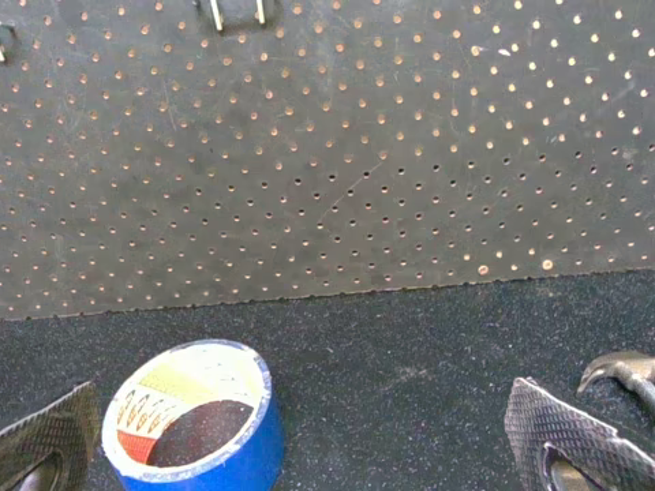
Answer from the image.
Q: Would shifting the gripper to the right, as the camera sees it, shrink its sideways misalignment with the tape @ column 191, row 423?
A: no
Q: To move the tape @ column 191, row 423 farther from the frame's centre, would a left or right pan of the camera help?
A: right
